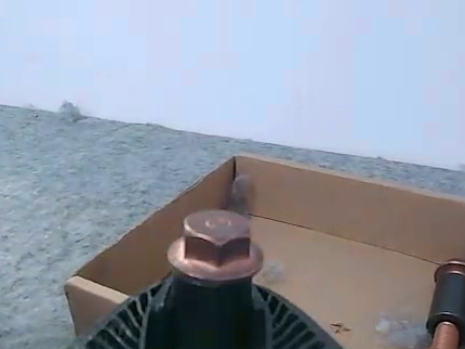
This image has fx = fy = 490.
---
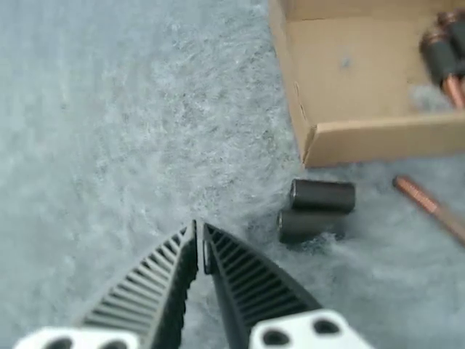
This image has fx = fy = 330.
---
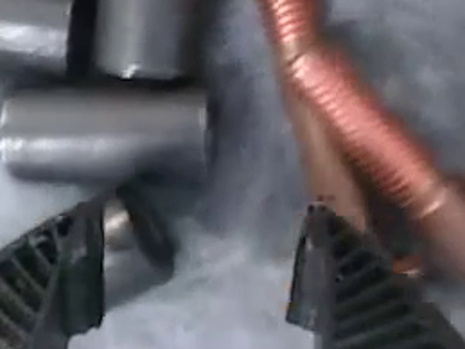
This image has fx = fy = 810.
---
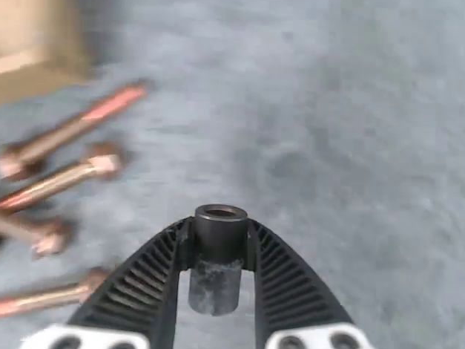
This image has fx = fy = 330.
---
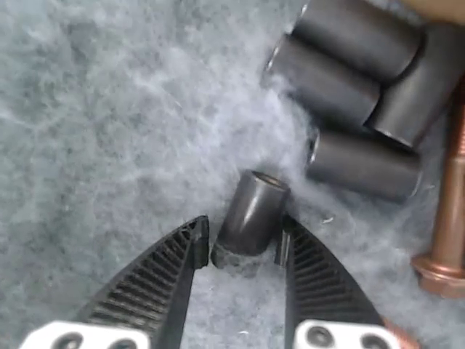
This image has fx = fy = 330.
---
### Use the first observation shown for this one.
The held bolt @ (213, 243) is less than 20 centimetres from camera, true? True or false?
true

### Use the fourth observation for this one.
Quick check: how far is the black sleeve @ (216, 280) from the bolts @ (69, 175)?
Approximately 9.6 centimetres.

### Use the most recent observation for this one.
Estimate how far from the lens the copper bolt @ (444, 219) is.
It's roughly 11.6 centimetres from the lens.

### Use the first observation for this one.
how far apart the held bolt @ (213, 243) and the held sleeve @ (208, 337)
I get 2.4 centimetres.

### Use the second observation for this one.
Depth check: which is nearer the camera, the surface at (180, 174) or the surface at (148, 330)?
The surface at (148, 330) is in front.

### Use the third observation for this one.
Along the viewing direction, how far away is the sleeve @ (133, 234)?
I'd say 14.0 centimetres.

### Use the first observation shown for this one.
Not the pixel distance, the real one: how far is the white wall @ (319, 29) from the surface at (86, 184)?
Estimated: 22.1 centimetres.

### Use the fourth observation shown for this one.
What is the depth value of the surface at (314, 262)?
The depth is 16.7 centimetres.

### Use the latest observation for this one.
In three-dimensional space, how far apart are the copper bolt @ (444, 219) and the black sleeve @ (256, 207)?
Best guess: 6.7 centimetres.

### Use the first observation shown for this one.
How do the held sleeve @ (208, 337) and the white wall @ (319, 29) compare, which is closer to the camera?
It's the held sleeve.

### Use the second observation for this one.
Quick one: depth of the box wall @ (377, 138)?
17.0 centimetres from the camera.

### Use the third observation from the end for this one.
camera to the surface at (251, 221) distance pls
Maybe 15.0 centimetres.

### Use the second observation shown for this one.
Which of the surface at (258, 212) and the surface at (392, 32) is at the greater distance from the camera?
The surface at (392, 32) is further away.

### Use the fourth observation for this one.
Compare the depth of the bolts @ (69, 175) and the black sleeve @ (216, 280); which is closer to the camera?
The nearer one is the black sleeve.

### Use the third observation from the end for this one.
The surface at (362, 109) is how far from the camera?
Roughly 12.9 centimetres from the viewpoint.

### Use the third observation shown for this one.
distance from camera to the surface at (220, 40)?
Somewhere near 14.7 centimetres.

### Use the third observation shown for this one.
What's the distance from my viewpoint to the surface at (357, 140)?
It's 13.1 centimetres away.

